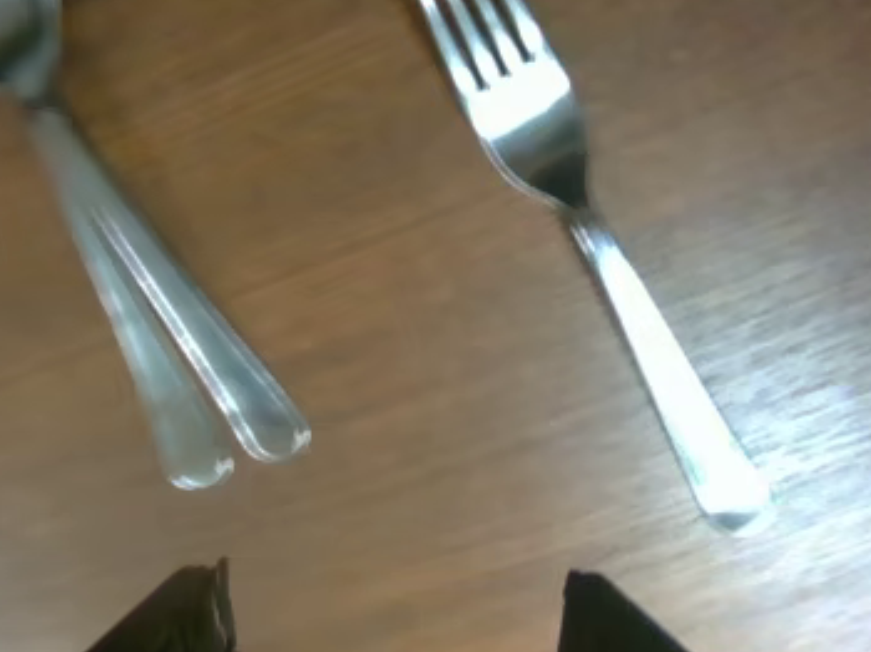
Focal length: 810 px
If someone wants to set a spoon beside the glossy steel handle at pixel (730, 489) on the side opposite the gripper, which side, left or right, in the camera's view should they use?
right
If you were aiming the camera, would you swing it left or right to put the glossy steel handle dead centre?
right
